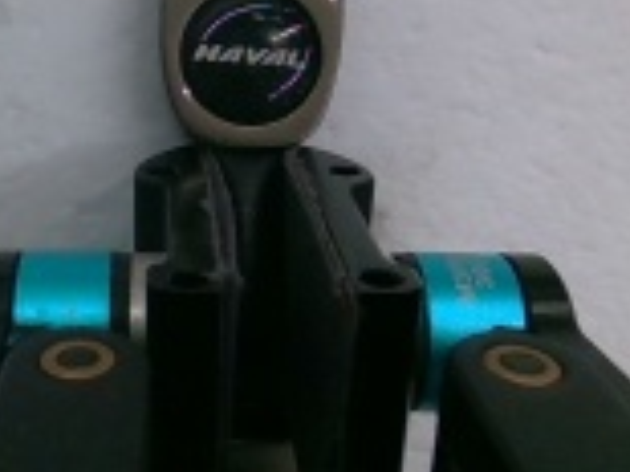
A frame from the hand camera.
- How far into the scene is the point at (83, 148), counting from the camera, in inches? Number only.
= 4.0
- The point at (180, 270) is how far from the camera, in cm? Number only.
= 7.4
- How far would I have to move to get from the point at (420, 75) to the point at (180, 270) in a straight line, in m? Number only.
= 0.053
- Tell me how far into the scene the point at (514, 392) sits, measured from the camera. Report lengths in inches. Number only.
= 2.8
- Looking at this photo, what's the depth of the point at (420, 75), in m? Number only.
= 0.115
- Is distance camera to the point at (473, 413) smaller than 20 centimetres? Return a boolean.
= true
